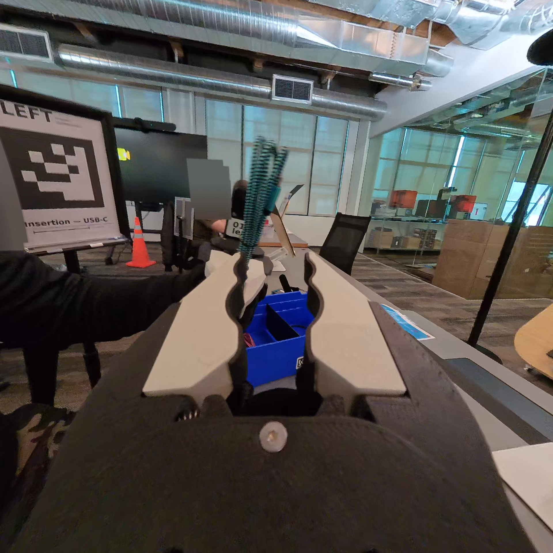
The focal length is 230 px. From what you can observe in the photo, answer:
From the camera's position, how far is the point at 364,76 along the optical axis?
3729 mm

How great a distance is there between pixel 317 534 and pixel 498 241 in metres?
3.750

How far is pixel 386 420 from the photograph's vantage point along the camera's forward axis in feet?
0.183

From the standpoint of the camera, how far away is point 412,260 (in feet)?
15.973

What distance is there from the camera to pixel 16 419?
0.343 m

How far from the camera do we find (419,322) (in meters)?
0.770

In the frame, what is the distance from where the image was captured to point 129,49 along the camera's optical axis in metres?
3.618

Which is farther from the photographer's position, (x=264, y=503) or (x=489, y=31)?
(x=489, y=31)

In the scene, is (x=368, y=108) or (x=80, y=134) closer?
(x=80, y=134)

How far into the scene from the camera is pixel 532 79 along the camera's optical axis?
2931 mm

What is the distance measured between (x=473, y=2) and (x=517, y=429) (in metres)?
3.462

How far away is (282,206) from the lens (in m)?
2.520

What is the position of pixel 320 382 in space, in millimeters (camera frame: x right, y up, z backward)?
(14, -33, -71)

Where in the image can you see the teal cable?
(259, 203)

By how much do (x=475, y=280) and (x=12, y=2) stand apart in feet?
18.776

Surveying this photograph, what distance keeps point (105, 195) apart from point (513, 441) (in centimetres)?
97.5

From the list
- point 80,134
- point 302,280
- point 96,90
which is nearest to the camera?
point 80,134

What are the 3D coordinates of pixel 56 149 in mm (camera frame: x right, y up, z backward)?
(-470, 272, -496)
